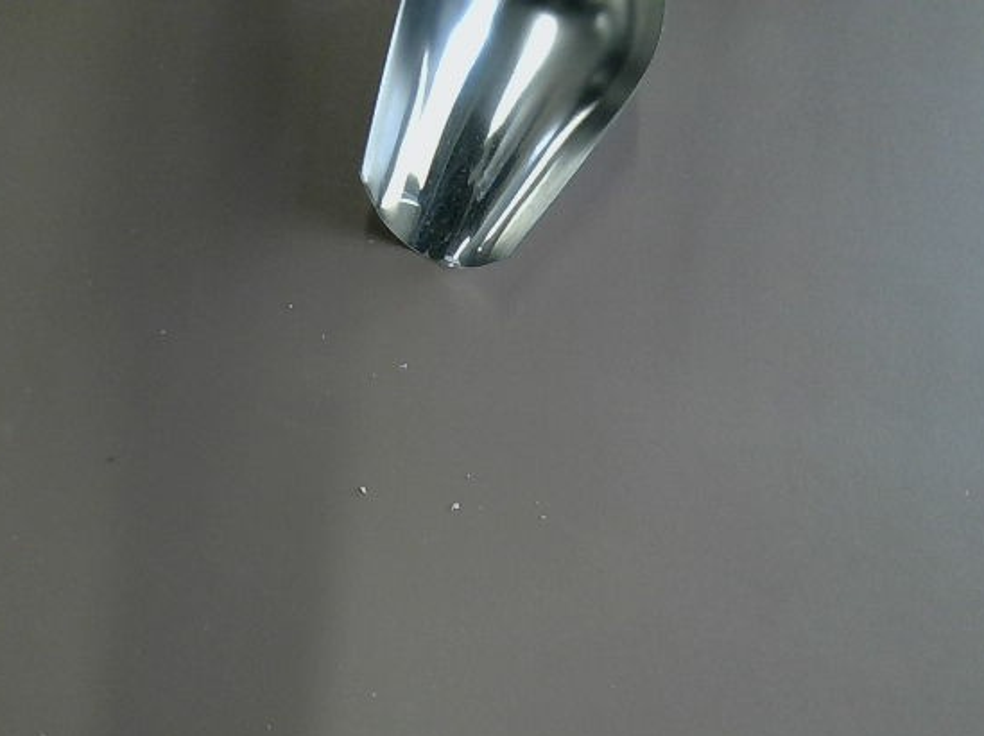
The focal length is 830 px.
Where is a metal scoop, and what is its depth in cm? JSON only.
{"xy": [502, 90], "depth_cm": 33.4}
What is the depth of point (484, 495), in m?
0.358
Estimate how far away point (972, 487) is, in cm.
36.3
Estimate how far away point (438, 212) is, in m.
0.342
